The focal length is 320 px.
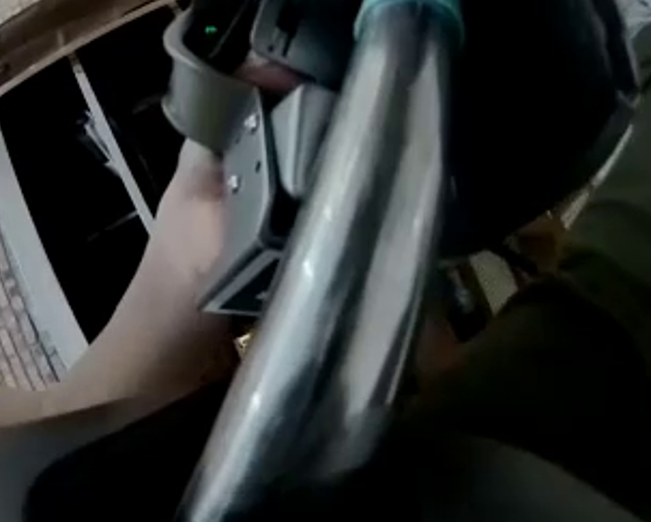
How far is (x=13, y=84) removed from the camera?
0.450 metres

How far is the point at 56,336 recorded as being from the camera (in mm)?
499

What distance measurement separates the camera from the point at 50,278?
49.3 cm

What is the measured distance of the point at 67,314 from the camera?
0.507 metres

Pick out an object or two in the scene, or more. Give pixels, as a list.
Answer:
- bare metal shaft (336, 218)
